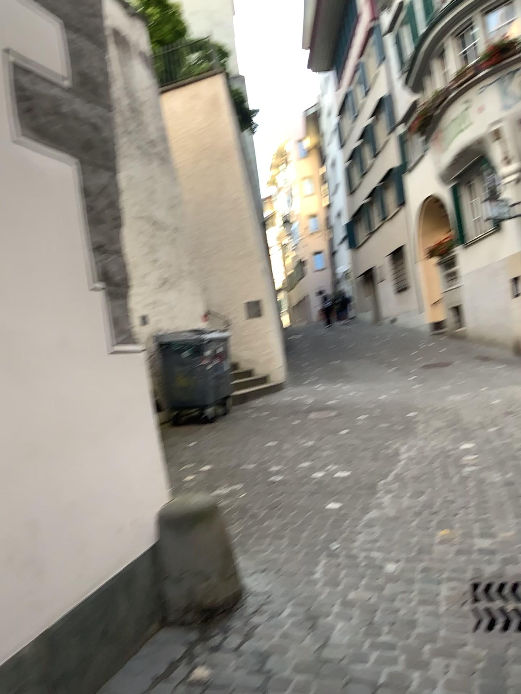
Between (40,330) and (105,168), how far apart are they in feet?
3.13

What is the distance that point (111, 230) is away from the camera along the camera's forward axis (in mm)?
2727

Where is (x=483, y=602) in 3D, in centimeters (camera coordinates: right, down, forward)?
(94, 111, 244)

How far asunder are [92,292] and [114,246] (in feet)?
1.06

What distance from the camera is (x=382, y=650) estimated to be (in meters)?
2.16

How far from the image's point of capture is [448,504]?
12.0 feet

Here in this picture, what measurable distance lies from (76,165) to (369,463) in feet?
11.1

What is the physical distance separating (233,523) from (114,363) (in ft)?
5.38

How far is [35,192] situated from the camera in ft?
7.38

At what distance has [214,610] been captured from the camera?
2.55 meters

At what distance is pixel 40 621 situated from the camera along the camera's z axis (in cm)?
197

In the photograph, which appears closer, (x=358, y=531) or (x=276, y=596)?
(x=276, y=596)

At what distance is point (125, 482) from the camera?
2516mm

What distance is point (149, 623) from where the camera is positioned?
8.18 feet

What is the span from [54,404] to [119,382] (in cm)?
43

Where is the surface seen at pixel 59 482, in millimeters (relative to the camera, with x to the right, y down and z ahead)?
(-743, 533, 2152)

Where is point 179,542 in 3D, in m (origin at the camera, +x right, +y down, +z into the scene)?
(-0.35, 0.90, 2.55)

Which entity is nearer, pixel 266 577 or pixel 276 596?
pixel 276 596

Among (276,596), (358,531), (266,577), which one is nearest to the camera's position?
(276,596)

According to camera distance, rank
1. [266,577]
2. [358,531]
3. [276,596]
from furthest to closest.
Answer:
[358,531], [266,577], [276,596]

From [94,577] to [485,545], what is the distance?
198 cm

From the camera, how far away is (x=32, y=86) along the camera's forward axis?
91.1 inches
